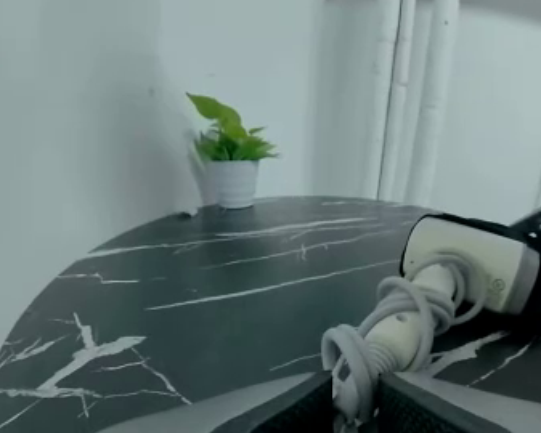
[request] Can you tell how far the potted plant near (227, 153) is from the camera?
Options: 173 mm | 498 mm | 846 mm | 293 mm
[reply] 498 mm
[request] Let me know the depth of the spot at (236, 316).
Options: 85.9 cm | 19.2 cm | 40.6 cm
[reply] 19.2 cm
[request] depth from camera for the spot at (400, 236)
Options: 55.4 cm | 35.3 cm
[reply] 35.3 cm
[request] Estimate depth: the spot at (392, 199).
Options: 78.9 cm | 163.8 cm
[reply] 78.9 cm
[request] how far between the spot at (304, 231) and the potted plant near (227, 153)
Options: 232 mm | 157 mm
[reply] 232 mm
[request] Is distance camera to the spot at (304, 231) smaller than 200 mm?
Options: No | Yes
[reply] No
